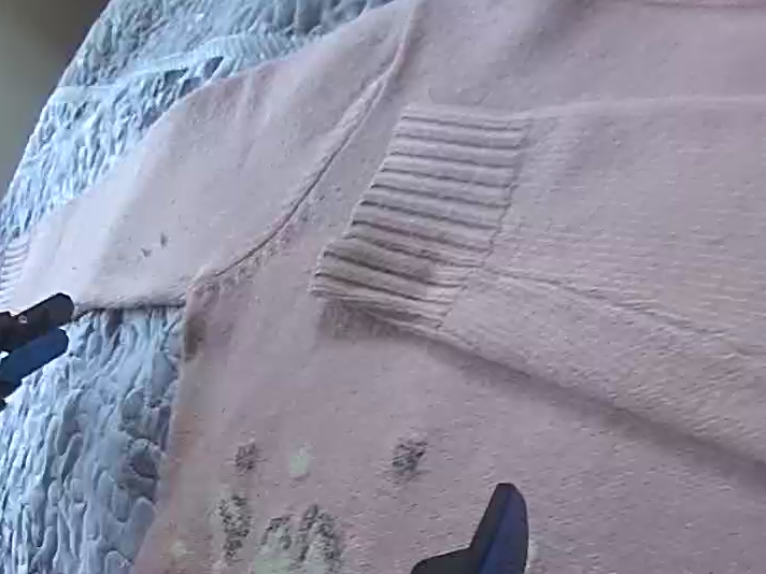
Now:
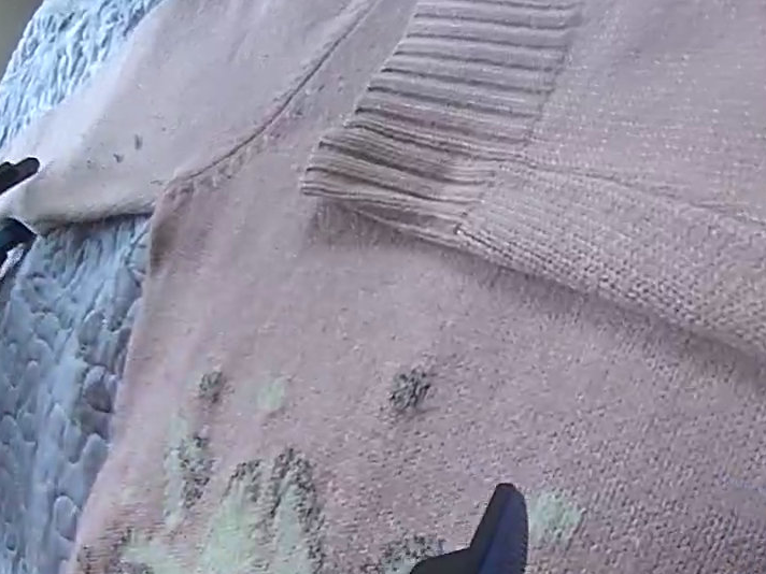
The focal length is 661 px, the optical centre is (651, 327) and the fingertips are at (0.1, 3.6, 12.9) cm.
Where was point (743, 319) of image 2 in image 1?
[651, 396]
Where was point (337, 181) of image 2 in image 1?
[341, 285]
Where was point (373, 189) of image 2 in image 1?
[371, 291]
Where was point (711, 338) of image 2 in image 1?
[629, 411]
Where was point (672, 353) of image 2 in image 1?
[602, 423]
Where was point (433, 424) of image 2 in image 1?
[426, 482]
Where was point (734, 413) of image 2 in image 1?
[648, 468]
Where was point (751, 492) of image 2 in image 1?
[662, 530]
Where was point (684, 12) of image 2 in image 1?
[611, 131]
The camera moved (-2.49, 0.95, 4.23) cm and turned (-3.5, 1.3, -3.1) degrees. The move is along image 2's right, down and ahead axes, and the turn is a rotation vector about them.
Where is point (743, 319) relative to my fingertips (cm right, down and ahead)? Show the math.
Match in image 1: (651, 396)
Lens distortion: small
Corrected for the turn = (651, 396) rotated by (3.5, -1.3, 3.1) degrees = (633, 355)
Shift in x = 633 - 743 = -110 px
Pixels from centre = 633 - 651 = -18 px
Depth = (focal length × move right - pixels from centre × move ahead) / shift = (661 × (-2.49) - (-18) × 4.23) / (-110) = (-1645.89 - (-76.14)) / (-110) = -1569.75 / (-110) = 14.3 cm
Right of the camera = (x - centre x) × depth / focal length = (743 - 651) × 14.3 / 661 = 2.0 cm
Down from the camera = (y - centre y) × depth / focal length = (319 - 327) × 14.3 / 661 = -0.2 cm
Offset = (right, down, depth) - fingertips = (2.0, -0.2, 14.3) - (0.1, 3.6, 12.9) = (1.9, -3.8, 1.4) cm
Is that point where the fingertips would close? no
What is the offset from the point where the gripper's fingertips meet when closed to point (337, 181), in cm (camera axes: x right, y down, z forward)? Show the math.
Match in image 1: (341, 285)
Lens distortion: too large to triangulate
Depth ≈ 19.4 cm
Right of the camera ≈ -10.2 cm
Down from the camera ≈ -4.7 cm
Offset = (right, down, depth) - fingertips = (-10.2, -4.7, 19.4) - (0.1, 3.6, 12.9) = (-10.3, -8.3, 6.5) cm
Is that point where the fingertips would close? no
